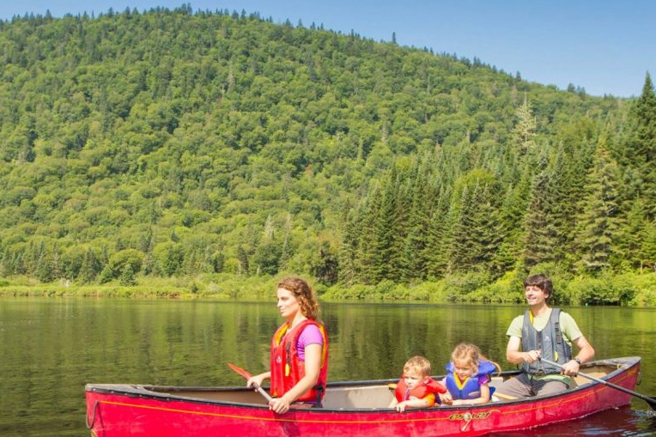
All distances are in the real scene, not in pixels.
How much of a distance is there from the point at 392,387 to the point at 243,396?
311cm

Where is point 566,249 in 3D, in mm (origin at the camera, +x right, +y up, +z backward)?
(23519, -3067, -77957)

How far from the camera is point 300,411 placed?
11811 mm

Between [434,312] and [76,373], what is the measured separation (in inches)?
1450

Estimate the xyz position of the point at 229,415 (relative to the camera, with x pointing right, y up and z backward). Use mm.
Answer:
(-1435, -2872, -11411)

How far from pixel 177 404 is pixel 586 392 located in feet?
28.7

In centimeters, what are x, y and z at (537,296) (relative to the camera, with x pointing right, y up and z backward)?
(382, -143, -1440)

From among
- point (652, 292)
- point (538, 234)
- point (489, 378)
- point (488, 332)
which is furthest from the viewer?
point (538, 234)

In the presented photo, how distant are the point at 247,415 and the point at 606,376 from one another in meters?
8.62

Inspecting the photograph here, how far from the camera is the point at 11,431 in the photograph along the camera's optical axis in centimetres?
1393

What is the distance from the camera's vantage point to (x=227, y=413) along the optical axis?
37.4 feet

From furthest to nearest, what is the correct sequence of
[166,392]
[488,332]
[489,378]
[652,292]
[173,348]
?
[652,292] > [488,332] > [173,348] > [489,378] > [166,392]

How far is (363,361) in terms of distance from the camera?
83.1 ft

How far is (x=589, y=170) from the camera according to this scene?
78824 millimetres

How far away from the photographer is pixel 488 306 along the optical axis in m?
68.3

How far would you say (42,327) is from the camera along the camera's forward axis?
138 feet

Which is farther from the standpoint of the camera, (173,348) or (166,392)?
(173,348)

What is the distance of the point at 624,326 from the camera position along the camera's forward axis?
39906mm

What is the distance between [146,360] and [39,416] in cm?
1064

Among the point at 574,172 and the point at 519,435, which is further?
the point at 574,172

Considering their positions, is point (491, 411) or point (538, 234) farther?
point (538, 234)

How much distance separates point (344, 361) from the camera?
84.4 feet

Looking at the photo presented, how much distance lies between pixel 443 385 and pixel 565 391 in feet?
8.56
